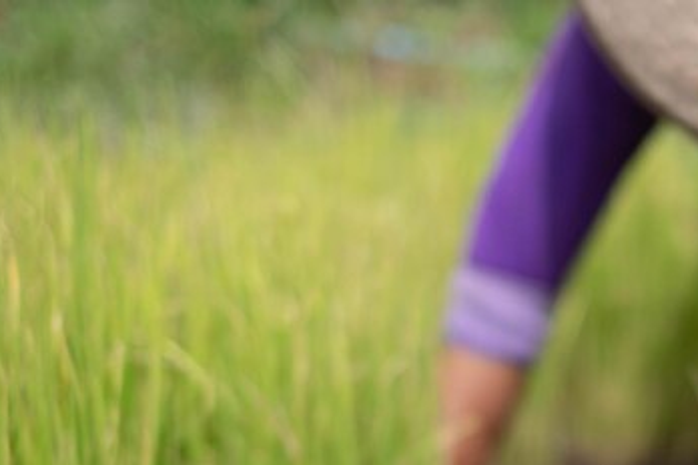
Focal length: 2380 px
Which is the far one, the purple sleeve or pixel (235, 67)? pixel (235, 67)
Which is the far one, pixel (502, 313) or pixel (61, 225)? pixel (502, 313)
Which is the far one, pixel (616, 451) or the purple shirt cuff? pixel (616, 451)
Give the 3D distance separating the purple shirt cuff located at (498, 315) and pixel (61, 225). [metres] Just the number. 0.52
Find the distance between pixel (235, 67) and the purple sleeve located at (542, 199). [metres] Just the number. 0.66
